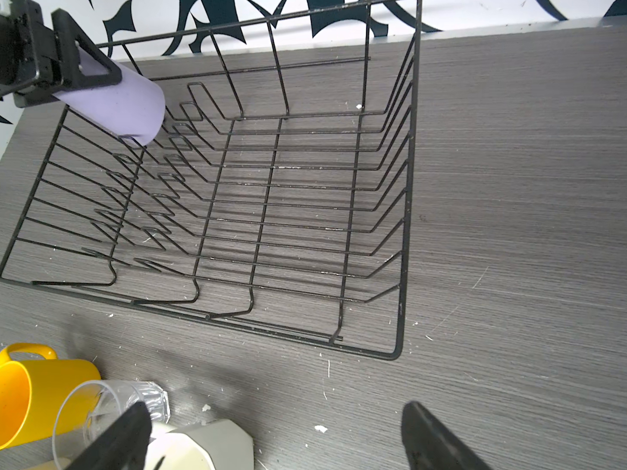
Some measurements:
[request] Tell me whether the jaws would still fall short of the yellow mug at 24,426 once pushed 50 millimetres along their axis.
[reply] yep
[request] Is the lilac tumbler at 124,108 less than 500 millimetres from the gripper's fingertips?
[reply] yep
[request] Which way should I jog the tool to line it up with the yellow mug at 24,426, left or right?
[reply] left
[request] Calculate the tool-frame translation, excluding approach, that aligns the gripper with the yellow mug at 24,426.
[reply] 259 millimetres left, 190 millimetres down
